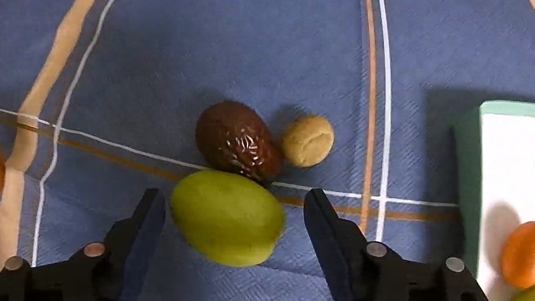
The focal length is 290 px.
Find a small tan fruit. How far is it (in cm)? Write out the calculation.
Position in the image: (308, 146)
Edge pixels: (282, 153), (333, 128)
Size in pixels = √((333 − 282)² + (153 − 128)²) = 57 px
Physical size ≈ 2.6 cm
Distance = focal length × physical size ÷ size in pixels = 290 × 2.6 ÷ 57 = 13.2 cm
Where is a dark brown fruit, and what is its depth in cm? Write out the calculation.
Position in the image: (235, 143)
Edge pixels: (196, 124), (282, 156)
Size in pixels = √((282 − 196)² + (156 − 124)²) = 92 px
Physical size ≈ 4.1 cm
Distance = focal length × physical size ÷ size in pixels = 290 × 4.1 ÷ 92 = 12.9 cm
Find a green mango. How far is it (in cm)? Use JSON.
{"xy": [228, 217], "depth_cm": 10.4}
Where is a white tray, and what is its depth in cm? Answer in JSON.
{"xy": [470, 173], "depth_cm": 10.5}
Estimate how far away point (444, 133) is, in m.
0.130
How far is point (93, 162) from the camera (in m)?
0.155
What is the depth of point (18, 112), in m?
0.178
